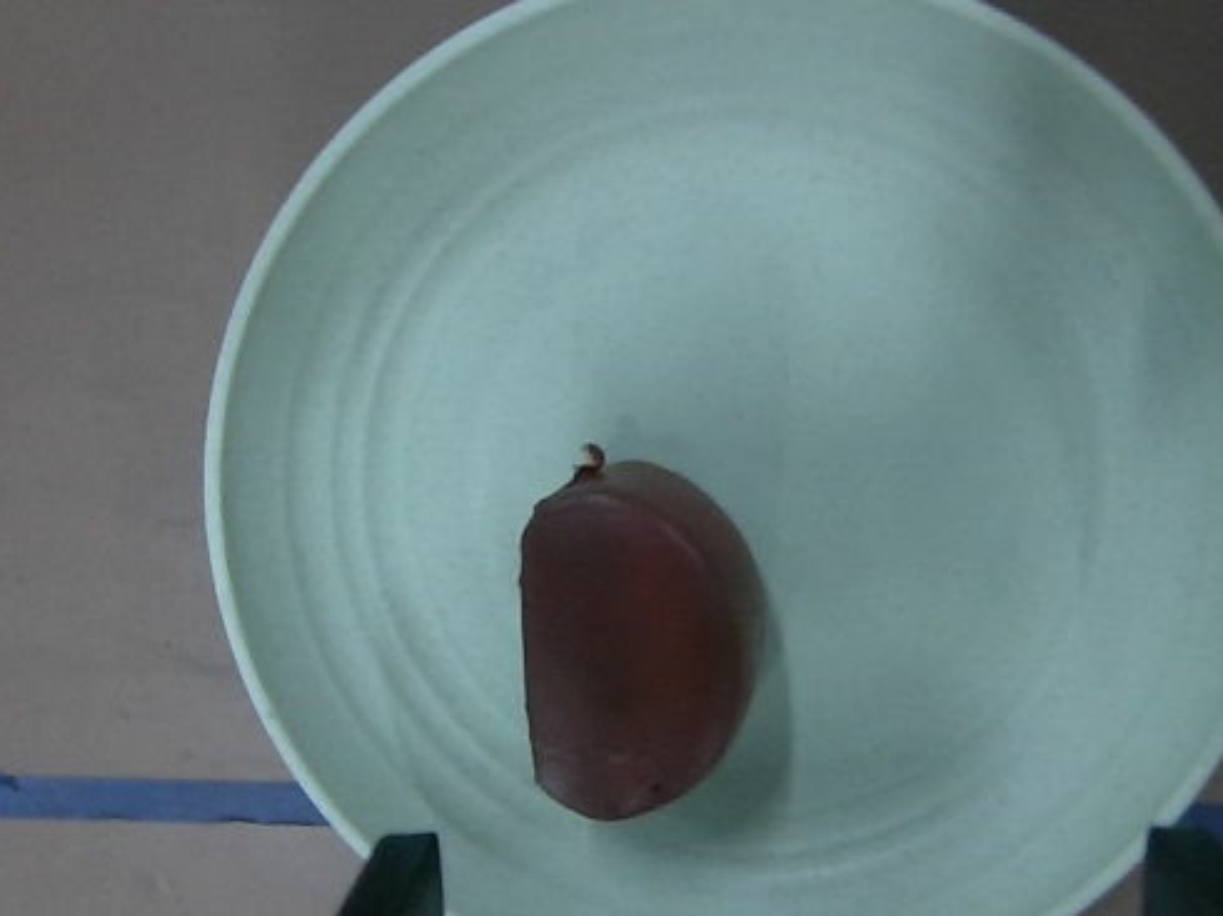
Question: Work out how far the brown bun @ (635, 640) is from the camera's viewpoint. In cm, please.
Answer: roughly 19.7 cm

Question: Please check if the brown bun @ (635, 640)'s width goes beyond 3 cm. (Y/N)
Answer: Y

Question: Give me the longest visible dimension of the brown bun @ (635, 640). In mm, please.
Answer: roughly 63 mm

